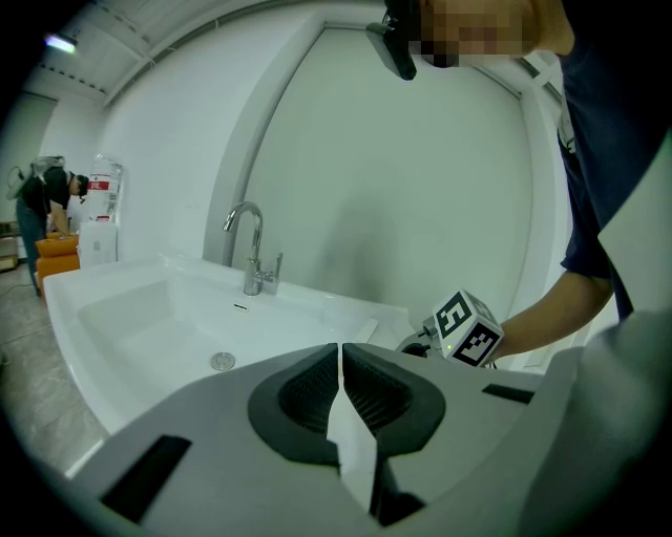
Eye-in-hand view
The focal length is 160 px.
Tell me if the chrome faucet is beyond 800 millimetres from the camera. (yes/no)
No.
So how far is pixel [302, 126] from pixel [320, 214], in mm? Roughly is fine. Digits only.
423
